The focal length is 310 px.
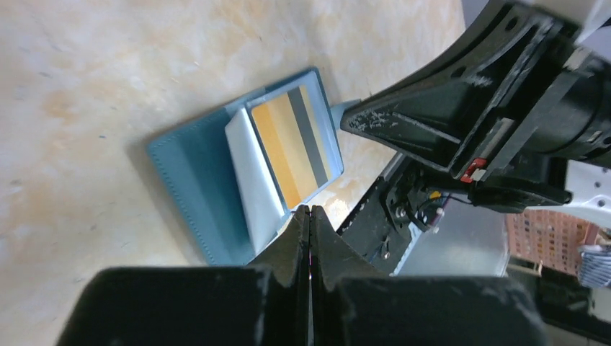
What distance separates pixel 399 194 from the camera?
1.218ft

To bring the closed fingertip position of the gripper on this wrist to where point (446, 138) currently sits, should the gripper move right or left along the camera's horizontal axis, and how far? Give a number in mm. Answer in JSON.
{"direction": "right", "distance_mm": 93}

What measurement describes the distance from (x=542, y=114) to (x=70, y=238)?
259 mm

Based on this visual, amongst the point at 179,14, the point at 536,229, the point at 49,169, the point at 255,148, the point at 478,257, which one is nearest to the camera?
the point at 49,169

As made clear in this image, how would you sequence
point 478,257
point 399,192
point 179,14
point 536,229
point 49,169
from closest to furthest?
point 49,169 < point 179,14 < point 399,192 < point 478,257 < point 536,229

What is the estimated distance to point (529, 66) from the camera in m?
0.163

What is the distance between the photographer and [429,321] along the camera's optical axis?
0.100 ft

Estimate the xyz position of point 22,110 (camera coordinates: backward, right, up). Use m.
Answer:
(-0.141, -0.132, 0.029)

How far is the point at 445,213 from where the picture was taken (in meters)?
0.495

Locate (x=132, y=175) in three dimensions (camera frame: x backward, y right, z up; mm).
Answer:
(-176, -101, -1)

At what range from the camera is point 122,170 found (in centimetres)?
17.2

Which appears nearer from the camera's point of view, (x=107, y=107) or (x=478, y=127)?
(x=107, y=107)

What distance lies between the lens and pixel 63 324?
0.159 meters

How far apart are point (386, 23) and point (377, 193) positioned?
0.187 meters

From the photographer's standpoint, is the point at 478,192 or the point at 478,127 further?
the point at 478,192

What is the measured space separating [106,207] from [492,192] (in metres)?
0.337

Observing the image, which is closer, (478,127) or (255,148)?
(478,127)

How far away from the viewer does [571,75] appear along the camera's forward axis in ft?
0.500

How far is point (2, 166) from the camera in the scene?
0.453ft

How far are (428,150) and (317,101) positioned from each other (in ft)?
0.319

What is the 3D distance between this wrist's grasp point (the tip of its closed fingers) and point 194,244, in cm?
10.0

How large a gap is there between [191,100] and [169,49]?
3.1 centimetres

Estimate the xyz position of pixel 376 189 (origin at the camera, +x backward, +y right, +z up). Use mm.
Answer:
(-352, 74, -18)

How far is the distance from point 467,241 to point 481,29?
489 millimetres

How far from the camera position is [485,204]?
0.328 meters

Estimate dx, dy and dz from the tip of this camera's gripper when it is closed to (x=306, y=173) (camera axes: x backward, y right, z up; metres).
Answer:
(-0.107, -0.003, 0.019)

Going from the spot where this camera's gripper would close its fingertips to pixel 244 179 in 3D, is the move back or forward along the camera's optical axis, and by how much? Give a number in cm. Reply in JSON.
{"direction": "forward", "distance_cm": 6.8}
